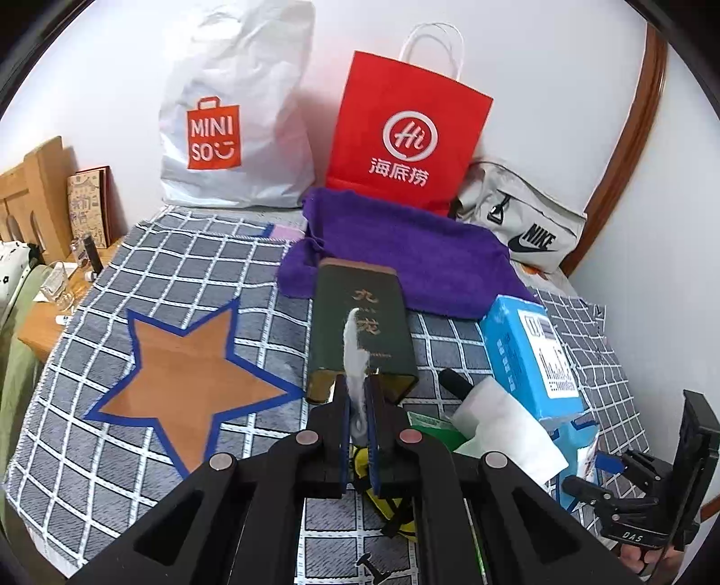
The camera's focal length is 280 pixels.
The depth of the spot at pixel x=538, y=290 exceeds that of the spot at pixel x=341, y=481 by 39 cm.
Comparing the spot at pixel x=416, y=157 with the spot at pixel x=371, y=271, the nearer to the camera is the spot at pixel x=371, y=271.
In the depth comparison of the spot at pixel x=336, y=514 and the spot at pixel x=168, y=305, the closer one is the spot at pixel x=336, y=514.
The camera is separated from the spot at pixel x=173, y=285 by 26 cm.
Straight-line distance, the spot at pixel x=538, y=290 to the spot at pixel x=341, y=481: 54 cm.
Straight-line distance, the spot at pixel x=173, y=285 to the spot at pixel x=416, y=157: 39 cm.
